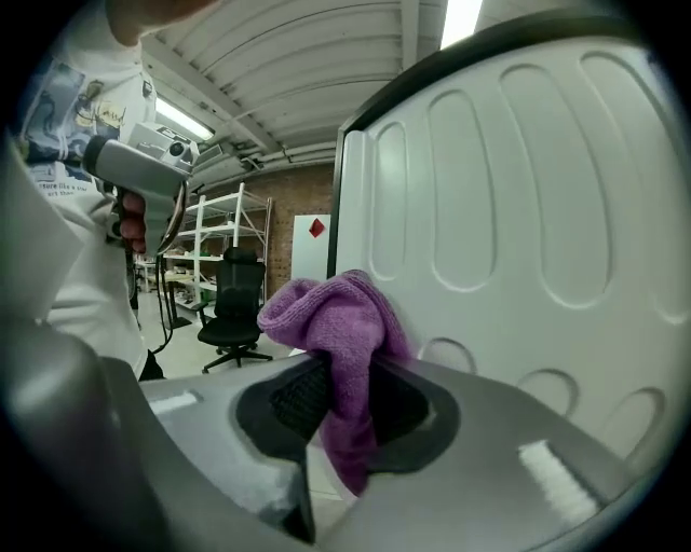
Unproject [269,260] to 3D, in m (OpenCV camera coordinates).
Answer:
(-1.174, -0.184, 2.241)

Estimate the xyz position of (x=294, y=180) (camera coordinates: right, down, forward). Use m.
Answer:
(-0.801, -1.342, 2.111)

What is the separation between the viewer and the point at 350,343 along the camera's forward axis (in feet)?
0.270

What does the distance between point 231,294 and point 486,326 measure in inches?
67.30

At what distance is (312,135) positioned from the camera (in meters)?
1.778

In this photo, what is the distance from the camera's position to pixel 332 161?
187.9cm

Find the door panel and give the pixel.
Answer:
(518,217)

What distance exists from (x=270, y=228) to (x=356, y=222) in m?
2.450

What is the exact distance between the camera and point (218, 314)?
125.0cm

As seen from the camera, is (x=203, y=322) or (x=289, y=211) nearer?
(x=203, y=322)

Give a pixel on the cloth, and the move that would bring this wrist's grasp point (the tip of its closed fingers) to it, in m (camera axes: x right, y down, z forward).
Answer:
[336, 325], offset (0.000, -0.024, -0.020)

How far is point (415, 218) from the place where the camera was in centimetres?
10.8

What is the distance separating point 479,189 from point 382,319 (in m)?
0.095

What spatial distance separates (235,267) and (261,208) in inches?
47.77

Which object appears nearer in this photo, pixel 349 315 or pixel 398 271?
pixel 349 315

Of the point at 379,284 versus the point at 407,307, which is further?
the point at 379,284

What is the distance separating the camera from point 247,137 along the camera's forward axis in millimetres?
1652

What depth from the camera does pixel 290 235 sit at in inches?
85.22

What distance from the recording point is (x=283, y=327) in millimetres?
96
